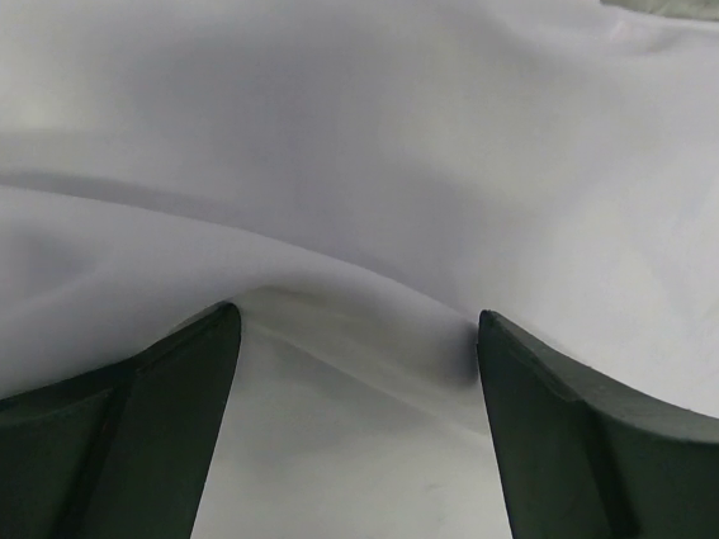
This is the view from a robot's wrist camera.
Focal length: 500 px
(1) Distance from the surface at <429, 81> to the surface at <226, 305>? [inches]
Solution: 3.5 in
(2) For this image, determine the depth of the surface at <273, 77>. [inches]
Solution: 5.1 in
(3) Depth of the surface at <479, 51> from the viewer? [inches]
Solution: 5.7 in
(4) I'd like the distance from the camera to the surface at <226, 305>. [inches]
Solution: 5.7 in
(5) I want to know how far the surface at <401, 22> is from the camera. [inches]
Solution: 5.3 in
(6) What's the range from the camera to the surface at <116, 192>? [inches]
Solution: 5.0 in
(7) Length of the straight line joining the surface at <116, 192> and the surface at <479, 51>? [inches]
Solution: 4.3 in
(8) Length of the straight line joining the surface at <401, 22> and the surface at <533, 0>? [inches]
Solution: 1.7 in
